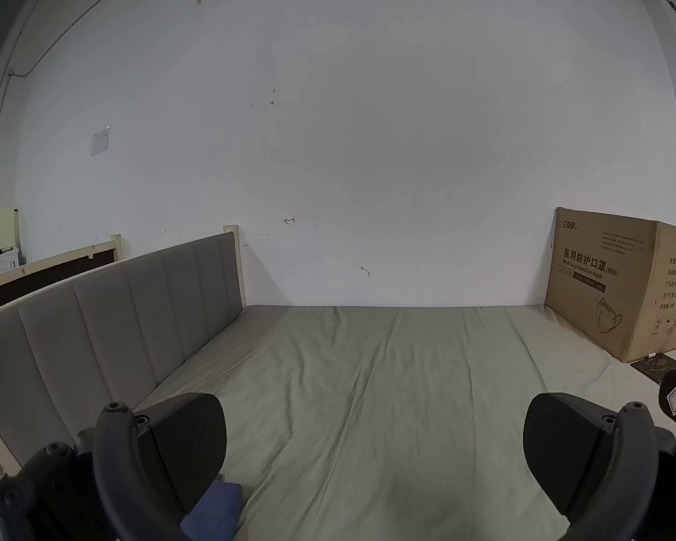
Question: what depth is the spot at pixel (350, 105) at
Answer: Somewhere near 39.4 inches.

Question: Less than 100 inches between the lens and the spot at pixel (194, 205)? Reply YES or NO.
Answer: YES

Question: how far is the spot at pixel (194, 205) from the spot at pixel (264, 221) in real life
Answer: I get 15.6 inches.

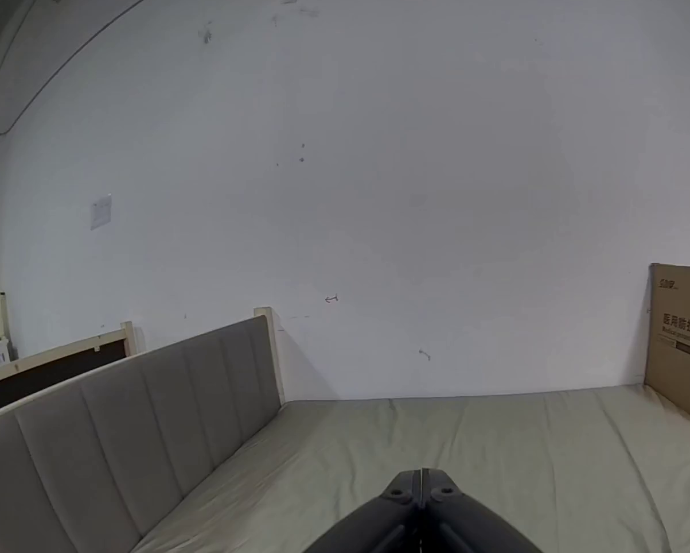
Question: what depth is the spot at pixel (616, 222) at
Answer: Somewhere near 35.9 inches.

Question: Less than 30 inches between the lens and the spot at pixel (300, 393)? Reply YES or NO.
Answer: NO

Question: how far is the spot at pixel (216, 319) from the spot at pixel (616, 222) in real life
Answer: I get 65.1 inches.

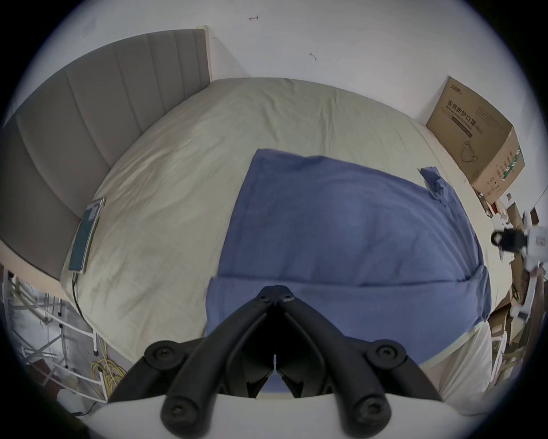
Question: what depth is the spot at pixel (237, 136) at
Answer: Somewhere near 12.6 inches.

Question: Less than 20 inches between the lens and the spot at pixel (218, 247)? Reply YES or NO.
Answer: YES

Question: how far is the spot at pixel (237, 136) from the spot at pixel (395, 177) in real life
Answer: I get 14.4 inches.

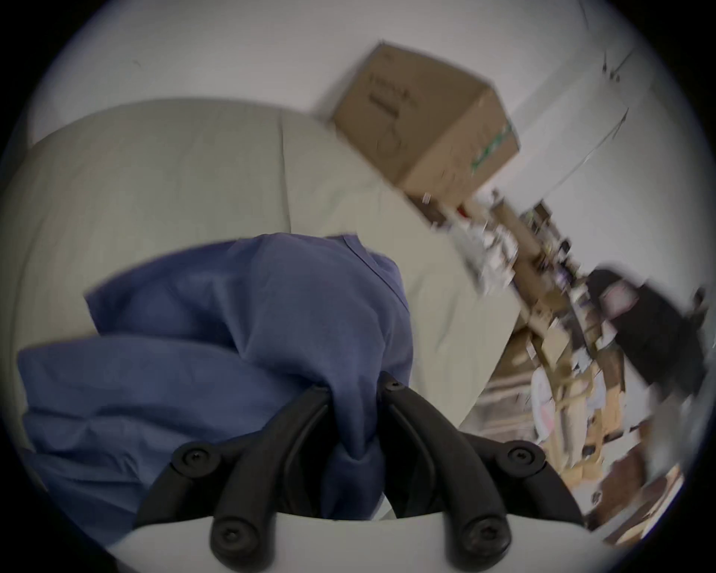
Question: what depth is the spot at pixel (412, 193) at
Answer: Somewhere near 27.7 inches.

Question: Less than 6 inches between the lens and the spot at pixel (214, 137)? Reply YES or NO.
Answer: NO

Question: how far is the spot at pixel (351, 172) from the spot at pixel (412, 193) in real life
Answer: I get 10.7 inches.

